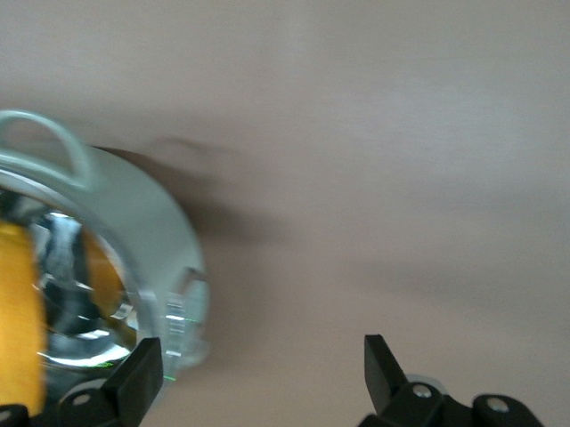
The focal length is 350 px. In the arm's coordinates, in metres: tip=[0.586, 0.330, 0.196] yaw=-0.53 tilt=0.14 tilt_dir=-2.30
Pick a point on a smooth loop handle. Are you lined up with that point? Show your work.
Smooth loop handle: pixel (80, 177)
Where the gripper would land: (279, 226)
Error right in the image ~ -0.125 m
Error up in the image ~ 0.068 m
Image right, in the arm's axes = (cos(yaw), sin(yaw)) = (cos(-0.53), sin(-0.53)) = (0.863, -0.506)
Image up, in the arm's axes = (-sin(yaw), cos(yaw)) = (0.506, 0.863)
Move = error right * image right + error up * image up = -0.125 * (0.863, -0.506) + 0.068 * (0.506, 0.863) = (-0.073, 0.122) m
Goal = tip + move = (0.586, 0.330) + (-0.073, 0.122) = (0.513, 0.452) m
Distance to move = sqrt((-0.073)**2 + 0.122**2) = 0.142 m
Lined up (within 0.02 m)? 0.142 >= 0.02, so no
